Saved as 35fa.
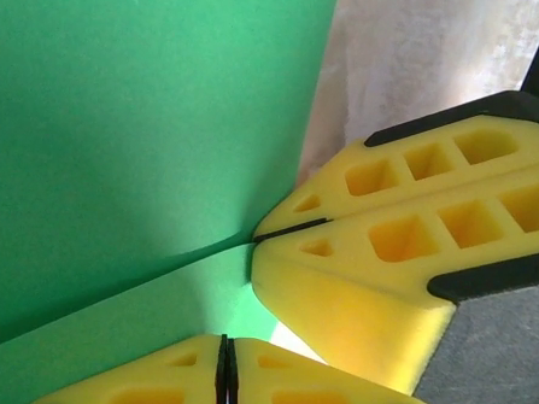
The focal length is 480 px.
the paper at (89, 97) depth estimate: 0.061 metres
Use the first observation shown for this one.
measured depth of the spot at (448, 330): 0.082 metres
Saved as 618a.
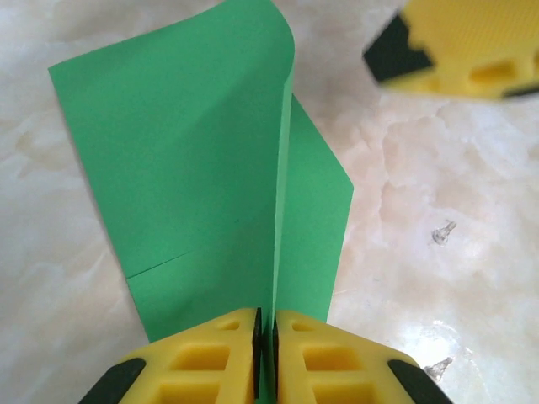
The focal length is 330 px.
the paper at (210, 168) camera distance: 0.130 metres
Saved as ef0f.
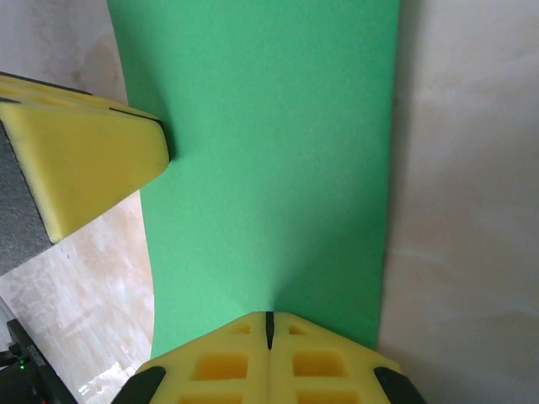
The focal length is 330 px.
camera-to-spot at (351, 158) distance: 0.066 metres
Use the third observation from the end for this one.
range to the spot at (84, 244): 0.069 metres
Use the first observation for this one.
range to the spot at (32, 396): 0.064 metres
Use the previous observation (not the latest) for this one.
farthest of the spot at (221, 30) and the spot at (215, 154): the spot at (221, 30)
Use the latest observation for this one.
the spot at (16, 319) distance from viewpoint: 0.430 metres
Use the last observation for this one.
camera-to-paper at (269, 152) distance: 0.079 metres
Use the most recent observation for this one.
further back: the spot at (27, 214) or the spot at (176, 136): the spot at (176, 136)
